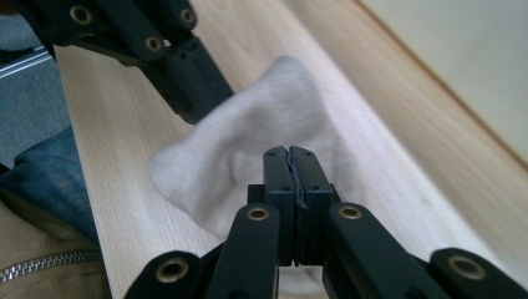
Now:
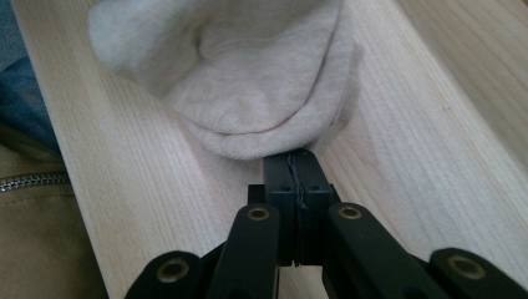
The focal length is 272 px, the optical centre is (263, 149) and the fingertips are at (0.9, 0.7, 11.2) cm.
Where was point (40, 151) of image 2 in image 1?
[62, 229]
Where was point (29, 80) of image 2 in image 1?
[56, 160]
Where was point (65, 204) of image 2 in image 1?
[83, 283]
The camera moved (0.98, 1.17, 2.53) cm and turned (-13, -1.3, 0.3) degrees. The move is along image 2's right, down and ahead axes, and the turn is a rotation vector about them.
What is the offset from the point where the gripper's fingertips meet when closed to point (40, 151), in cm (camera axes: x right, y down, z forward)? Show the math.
In image 1: (62, 229)
Lens distortion: small
Corrected for the turn = (62, 229) rotated by (13, 1.3, -0.3) degrees = (79, 165)
Parallax in x = 79 - 40 = 39 px
Pixels from centre = 79 - 263 = -184 px
Depth = (focal length * move right - pixels from centre * move ahead) / parallax = (272 * 0.98 - (-184) * 2.53) / 39 = (266.56 - (-465.52)) / 39 = 732.08 / 39 = 18.8 cm
Right of the camera ≈ -15.6 cm
Down from the camera ≈ 0.1 cm
Offset = (right, down, depth) - fingertips = (-15.6, 0.1, 18.8) - (0.9, 0.7, 11.2) = (-16.5, -0.6, 7.6) cm
Between the fingers? no
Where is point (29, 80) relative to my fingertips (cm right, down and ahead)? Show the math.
In image 1: (56, 160)
Lens distortion: small
Corrected for the turn = (56, 160) rotated by (13, 1.3, -0.3) degrees = (62, 99)
Parallax in x = 62 - 29 = 33 px
Pixels from centre = 62 - 263 = -201 px
Depth = (focal length * move right - pixels from centre * move ahead) / parallax = (272 * 0.98 - (-201) * 2.53) / 33 = (266.56 - (-508.53)) / 33 = 775.09 / 33 = 23.5 cm
Right of the camera ≈ -20.5 cm
Down from the camera ≈ -6.0 cm
Offset = (right, down, depth) - fingertips = (-20.5, -6.0, 23.5) - (0.9, 0.7, 11.2) = (-21.4, -6.7, 12.3) cm
Between the fingers? no
